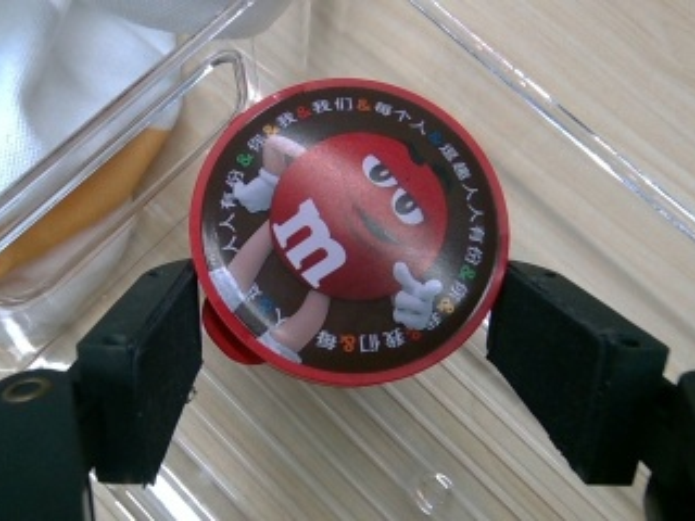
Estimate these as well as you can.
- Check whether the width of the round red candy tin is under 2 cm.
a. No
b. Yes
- a
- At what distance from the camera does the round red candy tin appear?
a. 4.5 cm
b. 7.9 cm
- b
